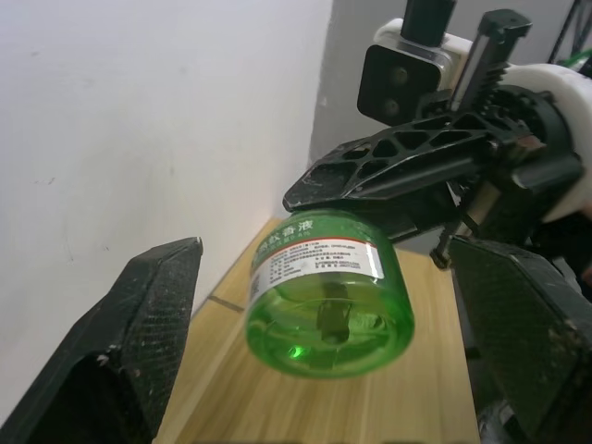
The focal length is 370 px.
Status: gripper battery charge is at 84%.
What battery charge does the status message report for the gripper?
The reported gripper battery charge is 84%.

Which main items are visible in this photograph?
A green bottle, black robotic grippers, a wall and a wooden surface.

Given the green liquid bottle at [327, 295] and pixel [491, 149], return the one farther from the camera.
Pixel [491, 149] is further away.

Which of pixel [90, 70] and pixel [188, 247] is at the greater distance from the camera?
Pixel [90, 70] sits farther back.

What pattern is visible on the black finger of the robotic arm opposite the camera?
Rows of cut-out openings.

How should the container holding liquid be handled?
Grip it gently and keep it upright.

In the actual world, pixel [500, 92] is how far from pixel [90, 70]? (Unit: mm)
Roughly 193 millimetres in a straight line.

